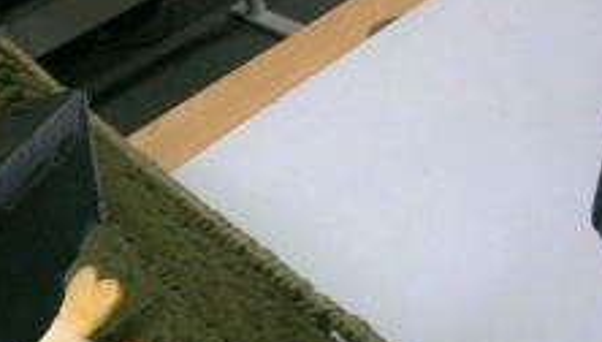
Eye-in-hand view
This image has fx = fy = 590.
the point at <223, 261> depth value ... 21 cm
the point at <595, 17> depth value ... 45 cm
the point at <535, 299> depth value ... 29 cm
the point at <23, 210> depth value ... 8 cm
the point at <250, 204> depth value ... 38 cm
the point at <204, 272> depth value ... 25 cm
